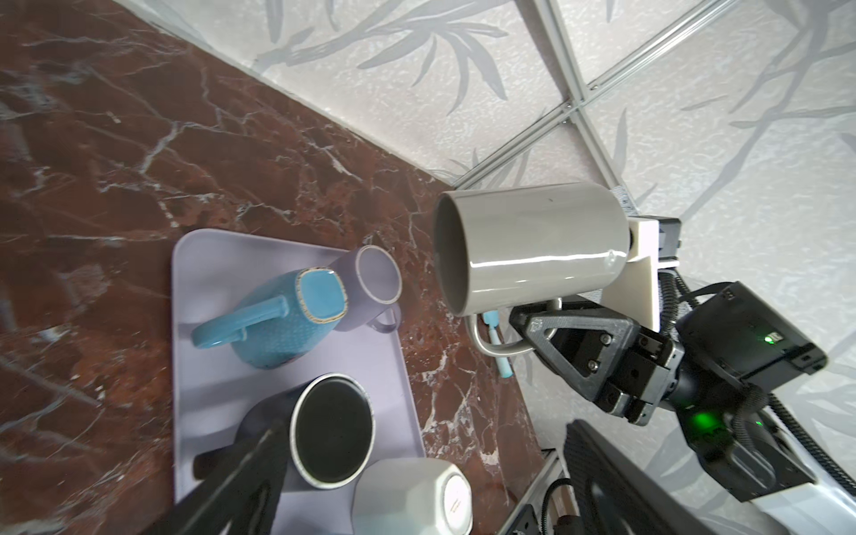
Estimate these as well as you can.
If the robot clears objects from left to right in the image, which does it pick first, the lavender mug at (367, 270) or the white mug at (536, 244)? Answer: the lavender mug
If columns are counted from the image's right edge, is the white mug at (536, 244)'s column number minus the lavender mug at (367, 270)'s positive or negative? Answer: negative
